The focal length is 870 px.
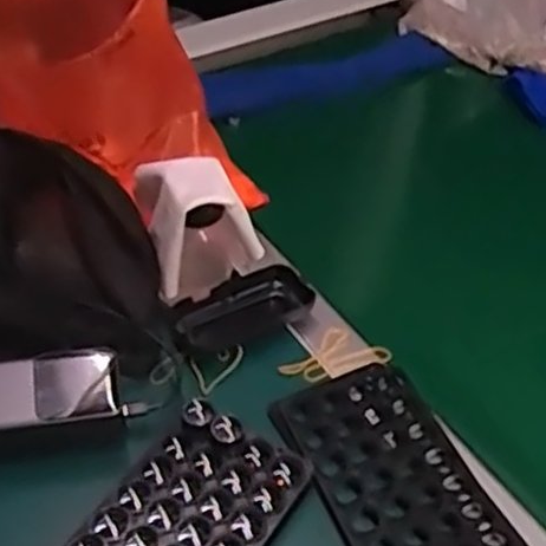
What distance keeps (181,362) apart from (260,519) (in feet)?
0.507

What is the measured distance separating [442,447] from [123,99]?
1.321 feet

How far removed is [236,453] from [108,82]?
340mm

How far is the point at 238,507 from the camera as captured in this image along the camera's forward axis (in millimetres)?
557

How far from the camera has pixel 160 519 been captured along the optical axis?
21.31 inches

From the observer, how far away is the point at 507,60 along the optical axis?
3.115 feet

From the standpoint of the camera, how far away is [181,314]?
2.185ft

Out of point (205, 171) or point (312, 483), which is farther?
point (205, 171)

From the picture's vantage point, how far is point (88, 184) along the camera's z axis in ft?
2.266

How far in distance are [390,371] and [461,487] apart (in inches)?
4.00

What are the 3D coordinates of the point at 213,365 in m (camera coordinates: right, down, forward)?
(-0.046, 0.071, 0.659)

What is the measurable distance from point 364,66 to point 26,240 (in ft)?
1.550

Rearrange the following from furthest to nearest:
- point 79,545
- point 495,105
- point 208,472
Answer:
point 495,105, point 208,472, point 79,545

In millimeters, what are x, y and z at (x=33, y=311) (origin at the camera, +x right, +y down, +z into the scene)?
(-183, 30, 663)

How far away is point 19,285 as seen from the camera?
26.53 inches

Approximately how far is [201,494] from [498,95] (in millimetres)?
601

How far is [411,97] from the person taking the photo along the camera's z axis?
1021mm

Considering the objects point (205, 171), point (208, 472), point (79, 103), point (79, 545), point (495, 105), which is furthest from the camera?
point (495, 105)

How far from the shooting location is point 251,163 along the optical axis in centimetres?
107.1

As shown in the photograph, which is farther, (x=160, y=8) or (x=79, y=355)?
(x=160, y=8)

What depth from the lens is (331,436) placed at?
2.018 feet

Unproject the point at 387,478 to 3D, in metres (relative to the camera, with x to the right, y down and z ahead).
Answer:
(0.077, 0.139, 0.585)

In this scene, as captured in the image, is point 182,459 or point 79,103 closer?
point 182,459
